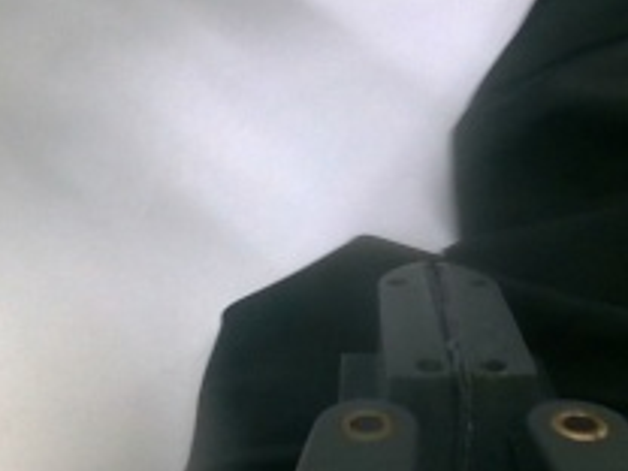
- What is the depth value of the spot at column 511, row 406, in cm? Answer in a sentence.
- From the viewpoint of this photo, the spot at column 511, row 406 is 7.4 cm away.
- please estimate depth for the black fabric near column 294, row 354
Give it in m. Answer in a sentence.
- Measured from the camera, the black fabric near column 294, row 354 is 0.118 m away.
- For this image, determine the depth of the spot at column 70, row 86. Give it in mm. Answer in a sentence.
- The spot at column 70, row 86 is at a depth of 189 mm.
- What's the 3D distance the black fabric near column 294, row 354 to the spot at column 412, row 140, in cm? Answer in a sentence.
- As the crow flies, the black fabric near column 294, row 354 to the spot at column 412, row 140 is 7.3 cm.
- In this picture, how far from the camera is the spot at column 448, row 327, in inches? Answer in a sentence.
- Measured from the camera, the spot at column 448, row 327 is 3.4 in away.
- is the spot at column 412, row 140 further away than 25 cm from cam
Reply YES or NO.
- NO.
